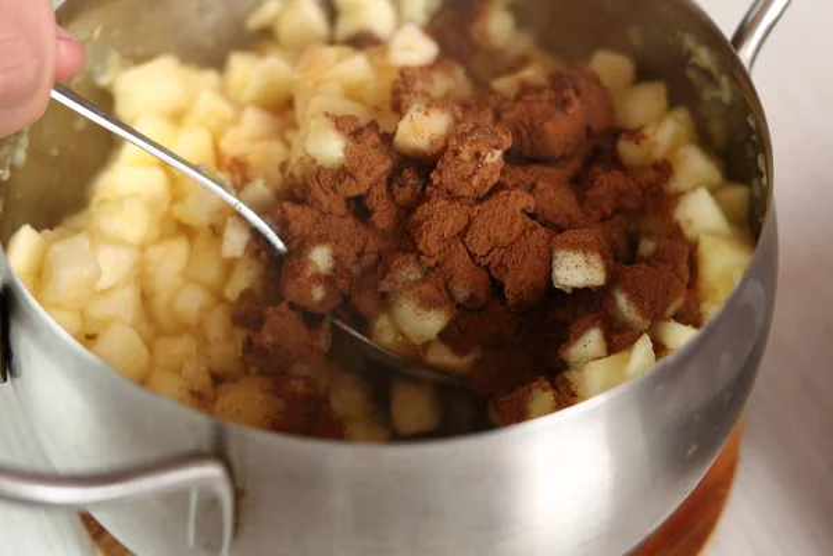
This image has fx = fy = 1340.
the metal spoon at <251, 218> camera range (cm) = 33.4
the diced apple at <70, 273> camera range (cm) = 31.5
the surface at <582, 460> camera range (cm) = 25.6
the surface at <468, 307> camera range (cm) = 31.9
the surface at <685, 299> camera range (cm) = 31.1
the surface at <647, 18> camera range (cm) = 35.8
